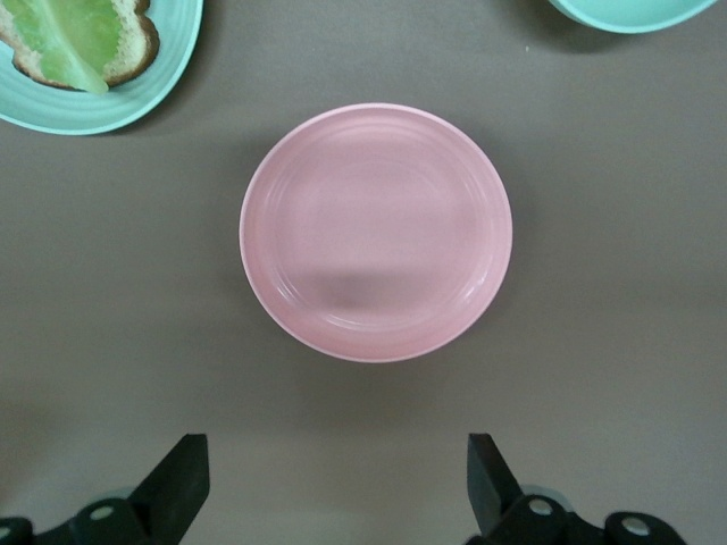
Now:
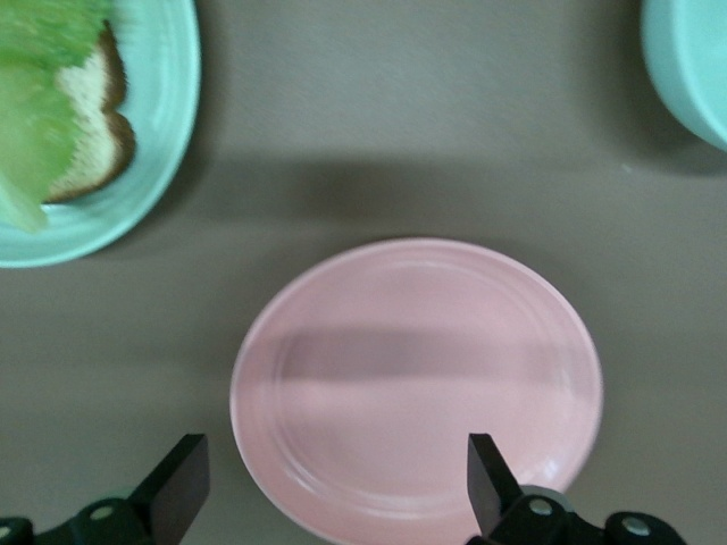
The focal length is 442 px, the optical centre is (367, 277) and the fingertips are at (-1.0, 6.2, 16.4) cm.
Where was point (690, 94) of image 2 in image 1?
out of view
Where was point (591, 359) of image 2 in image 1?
[505, 201]
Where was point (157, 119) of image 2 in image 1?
[174, 20]
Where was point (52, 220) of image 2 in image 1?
[103, 102]
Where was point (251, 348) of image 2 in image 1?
[253, 193]
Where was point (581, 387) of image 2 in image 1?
[498, 222]
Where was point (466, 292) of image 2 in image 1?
[409, 147]
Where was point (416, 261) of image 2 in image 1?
[371, 122]
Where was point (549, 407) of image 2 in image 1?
[476, 239]
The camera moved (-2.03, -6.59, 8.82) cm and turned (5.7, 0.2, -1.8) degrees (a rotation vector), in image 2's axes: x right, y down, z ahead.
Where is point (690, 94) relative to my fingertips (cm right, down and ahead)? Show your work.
In image 1: out of view, so can't triangulate
Estimated depth: about 16.4 cm
Right of the camera: about 12.1 cm
Down from the camera: about -6.9 cm
From the fingertips = (right, down, depth) - fingertips = (12.1, -6.9, 16.4) - (-1.0, 6.2, 16.4) = (13.1, -13.1, 0.0) cm
Between the fingers? no
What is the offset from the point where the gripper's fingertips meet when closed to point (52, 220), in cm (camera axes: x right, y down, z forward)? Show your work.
In image 1: (103, 102)
Lens distortion: small
With the camera's turn undone = (103, 102) rotated by (-5.7, -0.2, 1.8) degrees = (115, 143)
Disparity in y = 143 - 220 = -77 px
Pixels from centre = 143 - 277 = -134 px
Depth = (focal length * move down - pixels from centre * move ahead) / disparity = (442 * (-6.59) - (-134) * 8.82) / (-77) = (-2912.78 - (-1181.88)) / (-77) = -1730.9 / (-77) = 22.5 cm
Right of the camera: about -16.2 cm
Down from the camera: about -2.9 cm
From the fingertips = (right, down, depth) - fingertips = (-16.2, -2.9, 22.5) - (-1.0, 6.2, 16.4) = (-15.2, -9.1, 6.1) cm
Between the fingers? no
